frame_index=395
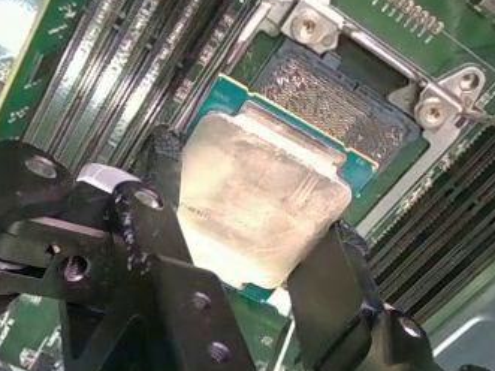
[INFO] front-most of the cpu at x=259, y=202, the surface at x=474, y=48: The cpu at x=259, y=202.
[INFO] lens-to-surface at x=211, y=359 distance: 0.075 metres.
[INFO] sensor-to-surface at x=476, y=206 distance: 0.202 metres.
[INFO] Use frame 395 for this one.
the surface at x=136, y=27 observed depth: 0.169 metres.
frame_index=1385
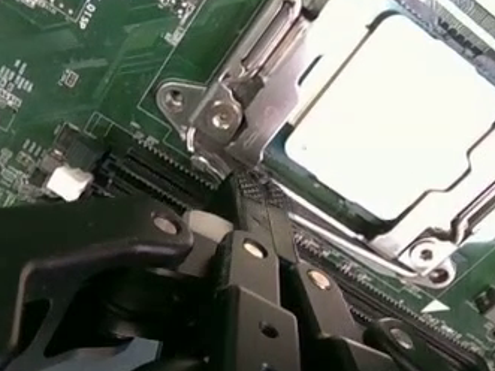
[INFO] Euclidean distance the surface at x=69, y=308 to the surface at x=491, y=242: 0.126 metres.
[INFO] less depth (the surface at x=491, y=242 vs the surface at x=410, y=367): The surface at x=410, y=367.
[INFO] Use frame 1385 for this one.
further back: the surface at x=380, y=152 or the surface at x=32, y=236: The surface at x=380, y=152.
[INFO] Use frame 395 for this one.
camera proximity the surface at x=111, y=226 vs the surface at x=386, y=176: The surface at x=111, y=226.
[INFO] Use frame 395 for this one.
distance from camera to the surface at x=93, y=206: 0.113 metres.
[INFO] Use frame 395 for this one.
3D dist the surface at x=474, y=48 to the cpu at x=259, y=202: 0.082 metres.
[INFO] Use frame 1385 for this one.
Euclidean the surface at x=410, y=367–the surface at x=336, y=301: 0.019 metres.
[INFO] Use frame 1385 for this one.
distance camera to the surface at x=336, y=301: 0.120 metres.
